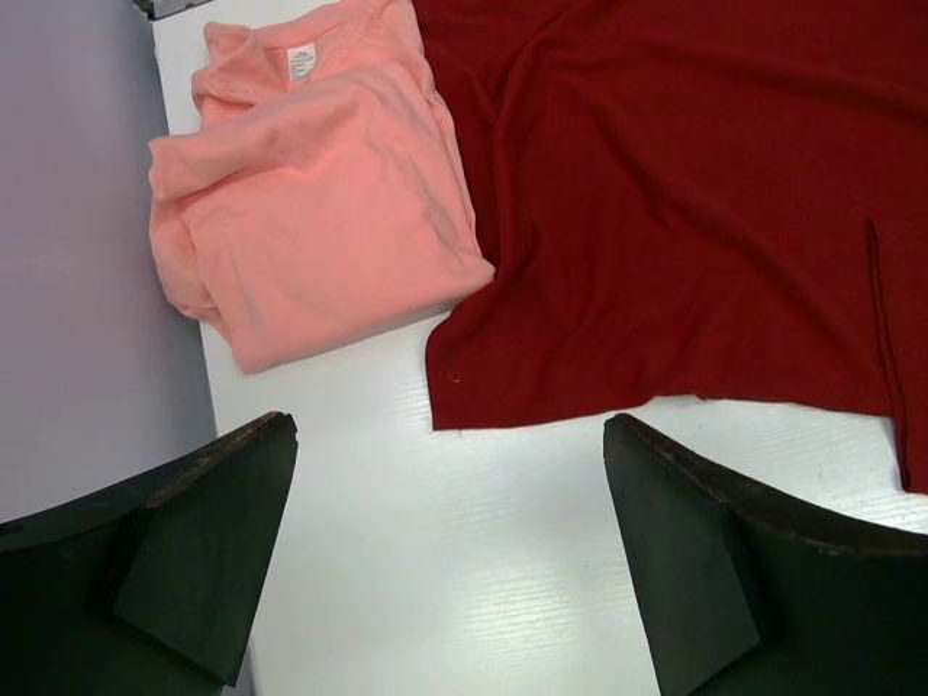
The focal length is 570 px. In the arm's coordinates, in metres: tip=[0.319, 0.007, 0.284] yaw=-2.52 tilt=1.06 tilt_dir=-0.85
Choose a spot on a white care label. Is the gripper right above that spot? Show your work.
White care label: at (300, 58)
Where the gripper would land: (527, 437)
Gap right in the image ≈ -0.181 m
Gap up in the image ≈ 0.318 m
Image right, in the arm's axes = (cos(yaw), sin(yaw)) = (cos(-2.52), sin(-2.52)) = (-0.813, -0.582)
Image up, in the arm's axes = (-sin(yaw), cos(yaw)) = (0.582, -0.813)
Move = gap right × image right + gap up × image up = -0.181 × (-0.813, -0.582) + 0.318 × (0.582, -0.813) = (0.332, -0.153) m
Goal = tip + move = (0.319, 0.007) + (0.332, -0.153) = (0.651, -0.146) m
Distance to move = √(0.332² + (-0.153)²) = 0.366 m
Lined up (within 0.02 m)? 0.366 ≥ 0.02, so no
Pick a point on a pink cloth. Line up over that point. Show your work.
Pink cloth: at (313, 213)
Where the gripper would land: (527, 437)
Gap right in the image ≈ -0.151 m
Gap up in the image ≈ 0.166 m
Image right, in the arm's axes = (cos(yaw), sin(yaw)) = (cos(-2.52), sin(-2.52)) = (-0.813, -0.582)
Image up, in the arm's axes = (-sin(yaw), cos(yaw)) = (0.582, -0.813)
Move = gap right × image right + gap up × image up = -0.151 × (-0.813, -0.582) + 0.166 × (0.582, -0.813) = (0.219, -0.047) m
Goal = tip + move = (0.319, 0.007) + (0.219, -0.047) = (0.538, -0.040) m
Distance to move = √(0.219² + (-0.047)²) = 0.224 m
Lined up to begin with (within 0.02 m)? 0.224 ≥ 0.02, so no
